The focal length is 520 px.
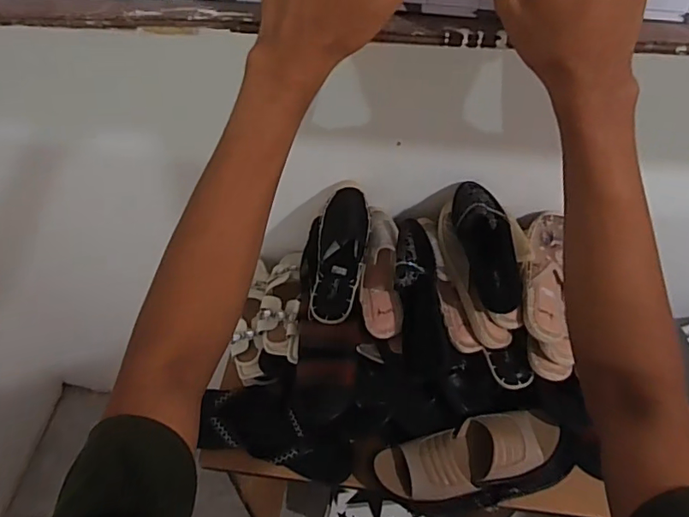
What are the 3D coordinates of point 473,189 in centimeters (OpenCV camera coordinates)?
(21.7, -11.6, 86.9)

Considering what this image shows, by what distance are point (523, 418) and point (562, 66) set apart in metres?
0.667

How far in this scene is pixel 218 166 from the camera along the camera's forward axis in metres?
0.367

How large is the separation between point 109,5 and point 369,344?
0.630 m

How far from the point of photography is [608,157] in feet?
1.145

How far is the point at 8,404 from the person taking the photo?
1706 mm

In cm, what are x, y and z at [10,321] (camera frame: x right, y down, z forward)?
(-102.2, 19.3, 158.0)

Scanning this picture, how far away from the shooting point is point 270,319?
3.182 ft

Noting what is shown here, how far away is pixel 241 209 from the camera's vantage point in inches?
14.57

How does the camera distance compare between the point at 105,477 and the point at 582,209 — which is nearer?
the point at 105,477

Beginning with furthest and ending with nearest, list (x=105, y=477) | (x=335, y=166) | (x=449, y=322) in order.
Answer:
(x=335, y=166) → (x=449, y=322) → (x=105, y=477)

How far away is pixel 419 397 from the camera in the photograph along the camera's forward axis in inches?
36.02

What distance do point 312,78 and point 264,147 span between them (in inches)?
2.24

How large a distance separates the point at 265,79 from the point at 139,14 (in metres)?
0.130

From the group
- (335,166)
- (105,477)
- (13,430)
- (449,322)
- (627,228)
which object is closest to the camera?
(105,477)

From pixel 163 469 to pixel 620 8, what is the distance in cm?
41.1

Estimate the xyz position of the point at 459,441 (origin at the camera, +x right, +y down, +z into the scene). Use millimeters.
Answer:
(191, 304, 863)

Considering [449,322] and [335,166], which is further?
[335,166]

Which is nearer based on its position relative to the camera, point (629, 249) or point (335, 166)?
point (629, 249)

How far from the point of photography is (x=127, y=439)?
0.333 metres

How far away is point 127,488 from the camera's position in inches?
12.87

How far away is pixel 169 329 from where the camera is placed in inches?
14.59

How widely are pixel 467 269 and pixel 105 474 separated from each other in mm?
629
